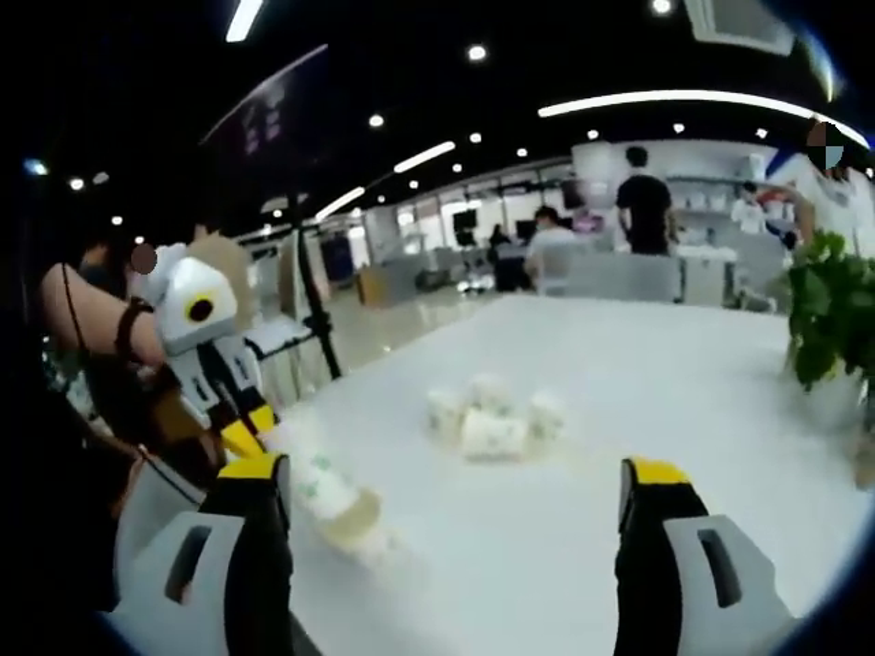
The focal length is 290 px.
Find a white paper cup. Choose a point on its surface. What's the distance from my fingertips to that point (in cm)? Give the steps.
Where the fingertips would meet: pixel (477, 450), depth ≈ 12.8 cm
White paper cup: pixel (490, 438), depth ≈ 35.7 cm
Ahead = object depth − fingertip depth = 35.7 − 12.8 = 22.9 cm
Right of the fingertips ≈ 3.7 cm
Down from the fingertips ≈ 8.1 cm
Distance = √(ahead² + right² + down²) = √(22.9² + 3.7² + 8.1²) = 24.6 cm
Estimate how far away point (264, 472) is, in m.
0.07
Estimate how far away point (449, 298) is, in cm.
519.3
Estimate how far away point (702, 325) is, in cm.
61.2
